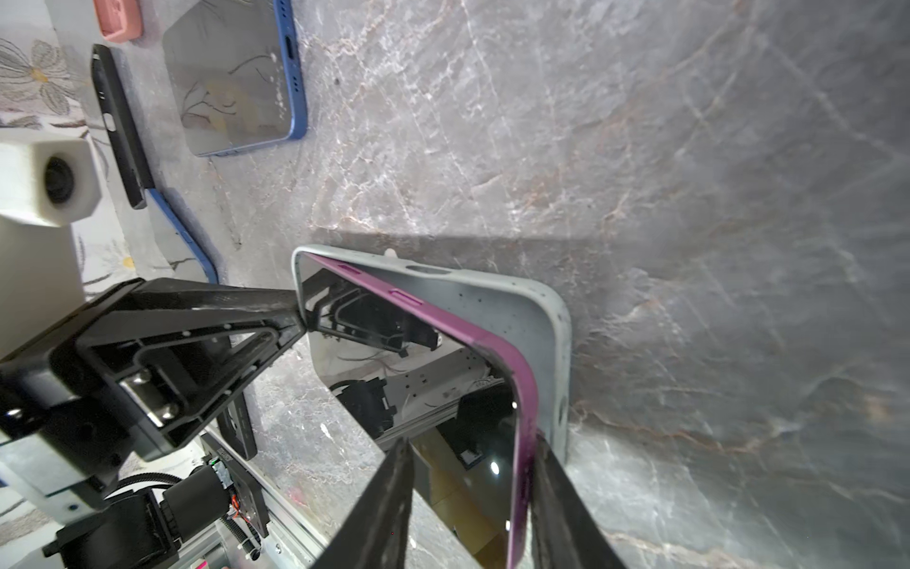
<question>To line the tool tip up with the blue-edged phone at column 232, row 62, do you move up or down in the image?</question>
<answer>Shift up, then it points at the blue-edged phone at column 232, row 62.</answer>
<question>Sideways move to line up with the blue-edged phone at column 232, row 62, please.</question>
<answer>12.1 centimeters to the left, more or less.</answer>
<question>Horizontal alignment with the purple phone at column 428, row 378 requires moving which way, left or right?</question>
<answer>Hmm, left.</answer>
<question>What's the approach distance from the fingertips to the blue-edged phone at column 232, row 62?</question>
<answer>13.7 centimeters more.</answer>
